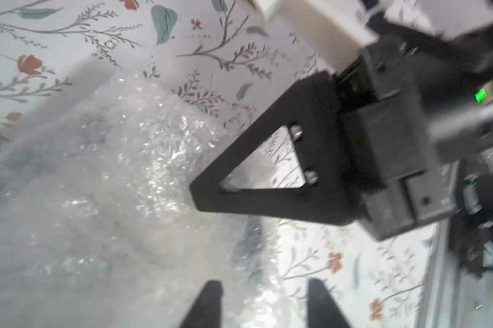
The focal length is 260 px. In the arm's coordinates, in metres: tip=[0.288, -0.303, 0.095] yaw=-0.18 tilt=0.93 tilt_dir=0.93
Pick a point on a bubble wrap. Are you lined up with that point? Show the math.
Bubble wrap: pixel (66, 254)
Going straight down, the gripper lands at: (208, 271)
Offset right in the image ≈ -0.073 m
Offset up in the image ≈ 0.010 m
Image right, in the arm's axes = (cos(yaw), sin(yaw)) = (cos(-0.18), sin(-0.18)) = (0.984, -0.179)
Image up, in the arm's axes = (-sin(yaw), cos(yaw)) = (0.179, 0.984)
Move = offset right × image right + offset up × image up = -0.073 × (0.984, -0.179) + 0.010 × (0.179, 0.984) = (-0.070, 0.023) m
New position = tip + move = (0.288, -0.303) + (-0.070, 0.023) = (0.218, -0.280) m
Distance to move = √((-0.070)² + 0.023²) = 0.074 m
Lined up (within 0.02 m)? 0.074 ≥ 0.02, so no
